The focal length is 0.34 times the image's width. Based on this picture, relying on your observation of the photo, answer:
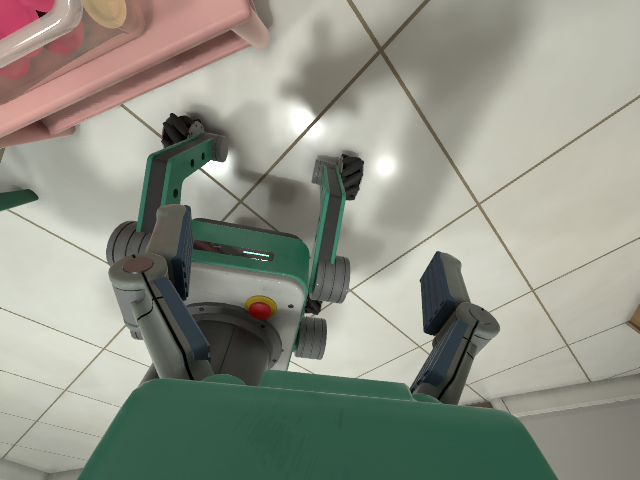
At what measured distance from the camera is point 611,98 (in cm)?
56.4

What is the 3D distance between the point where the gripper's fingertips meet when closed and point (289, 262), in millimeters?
232

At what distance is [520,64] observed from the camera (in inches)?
20.63

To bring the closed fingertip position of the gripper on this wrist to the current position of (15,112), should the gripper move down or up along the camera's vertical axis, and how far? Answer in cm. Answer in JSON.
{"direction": "up", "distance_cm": 17.7}

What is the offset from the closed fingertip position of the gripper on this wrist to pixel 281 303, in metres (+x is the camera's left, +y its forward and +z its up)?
(0.055, 0.217, -0.089)

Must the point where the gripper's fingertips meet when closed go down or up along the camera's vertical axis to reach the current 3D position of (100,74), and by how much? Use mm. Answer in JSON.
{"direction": "up", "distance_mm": 215}

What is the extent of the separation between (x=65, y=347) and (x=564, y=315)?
84.52 inches

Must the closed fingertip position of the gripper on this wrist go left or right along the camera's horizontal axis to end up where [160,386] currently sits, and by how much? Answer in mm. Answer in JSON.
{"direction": "left", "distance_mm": 23}

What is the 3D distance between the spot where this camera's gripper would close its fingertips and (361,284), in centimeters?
77.3

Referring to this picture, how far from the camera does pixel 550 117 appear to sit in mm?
583

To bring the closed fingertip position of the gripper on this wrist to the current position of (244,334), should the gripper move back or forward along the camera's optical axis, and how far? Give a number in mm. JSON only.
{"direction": "forward", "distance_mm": 212}

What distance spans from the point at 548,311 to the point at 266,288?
122.9cm

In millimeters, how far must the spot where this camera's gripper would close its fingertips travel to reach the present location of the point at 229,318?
273

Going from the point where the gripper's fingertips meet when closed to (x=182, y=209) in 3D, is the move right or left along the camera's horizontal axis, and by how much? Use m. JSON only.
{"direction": "left", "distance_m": 0.061}

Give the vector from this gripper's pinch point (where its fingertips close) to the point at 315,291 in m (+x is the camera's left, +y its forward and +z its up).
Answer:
(0.006, 0.281, -0.086)

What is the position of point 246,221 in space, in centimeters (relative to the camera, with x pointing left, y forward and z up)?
(22.5, 71.7, 5.7)

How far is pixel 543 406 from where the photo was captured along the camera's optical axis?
127.5cm

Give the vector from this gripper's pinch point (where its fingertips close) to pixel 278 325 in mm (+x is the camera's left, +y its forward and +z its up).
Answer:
(64, 243, -131)

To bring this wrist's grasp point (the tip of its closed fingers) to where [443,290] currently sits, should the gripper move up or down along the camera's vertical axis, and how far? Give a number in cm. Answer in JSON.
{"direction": "down", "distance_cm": 1.8}

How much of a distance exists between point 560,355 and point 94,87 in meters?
1.861
